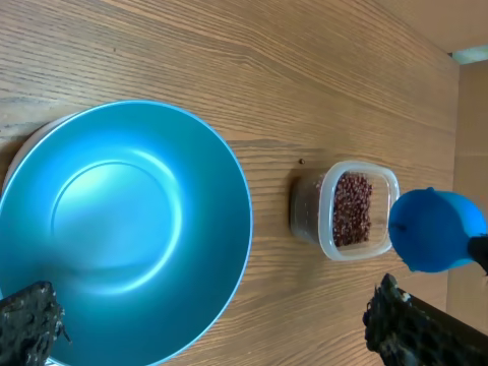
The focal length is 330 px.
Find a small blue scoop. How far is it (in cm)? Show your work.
Pixel: (437, 220)
Opposite edges: (437, 191), (437, 271)
Span in the image = 271 - 191 = 80 px
Real span ≈ 7.9 cm
Distance = focal length × real span / span in the image = 330 × 7.9 / 80 = 32.6 cm
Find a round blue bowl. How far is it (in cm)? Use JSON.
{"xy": [123, 224], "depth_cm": 26.3}
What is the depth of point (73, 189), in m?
0.240
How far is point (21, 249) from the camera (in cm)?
19.7
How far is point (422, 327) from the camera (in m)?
0.075
